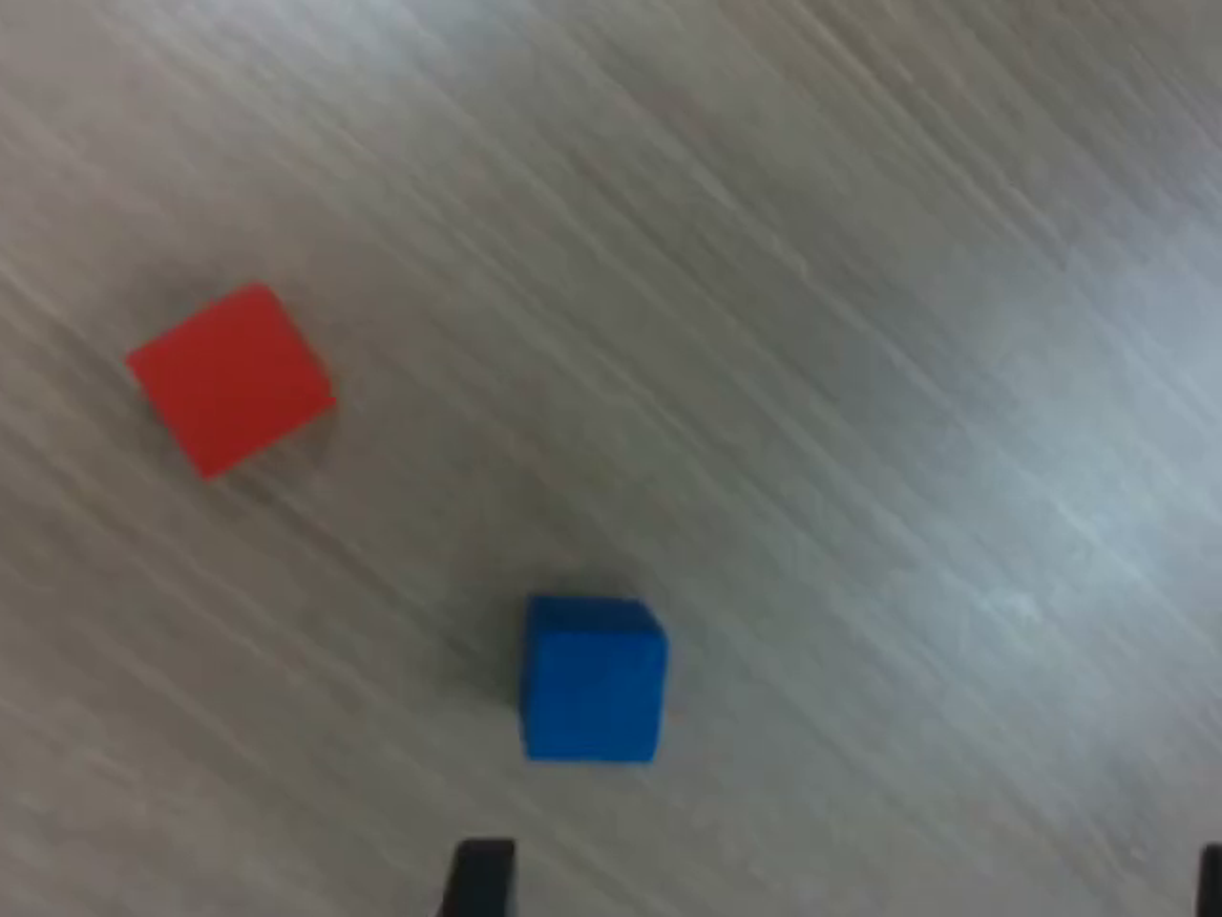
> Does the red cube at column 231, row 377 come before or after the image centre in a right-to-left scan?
after
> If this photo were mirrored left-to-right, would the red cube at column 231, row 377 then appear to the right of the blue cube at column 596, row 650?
yes
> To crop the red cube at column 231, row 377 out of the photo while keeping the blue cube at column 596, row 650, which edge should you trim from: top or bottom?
top
